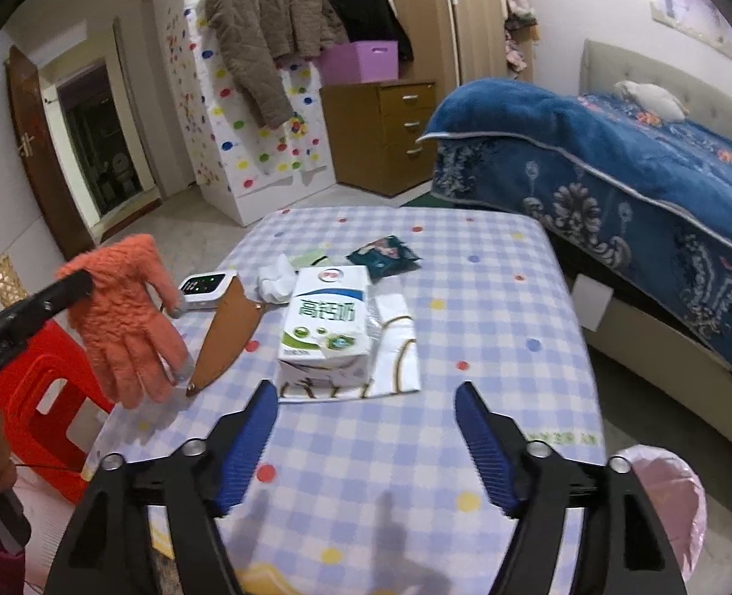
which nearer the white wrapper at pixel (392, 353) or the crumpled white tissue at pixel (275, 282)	the white wrapper
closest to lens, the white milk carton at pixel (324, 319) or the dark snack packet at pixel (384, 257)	the white milk carton
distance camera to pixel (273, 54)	102 centimetres
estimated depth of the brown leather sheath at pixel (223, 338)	28 centimetres
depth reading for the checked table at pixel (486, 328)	27 centimetres
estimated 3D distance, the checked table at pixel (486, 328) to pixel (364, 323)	11 centimetres
